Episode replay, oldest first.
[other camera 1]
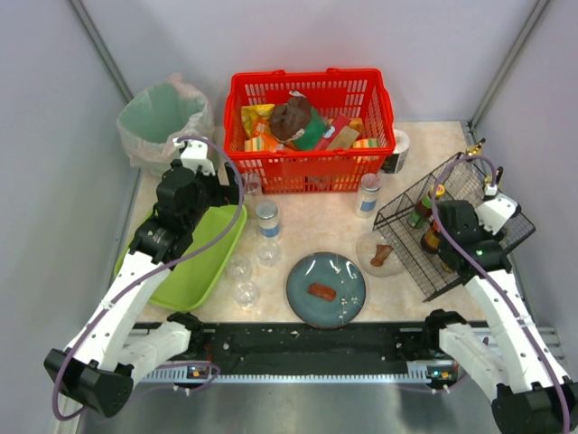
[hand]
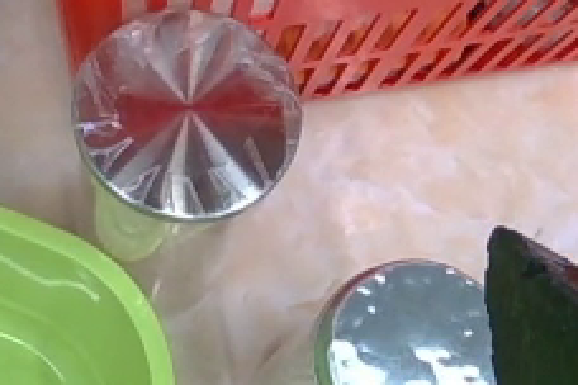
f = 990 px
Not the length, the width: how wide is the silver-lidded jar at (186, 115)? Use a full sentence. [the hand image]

The true width of the silver-lidded jar at (186, 115) is 0.067 m.

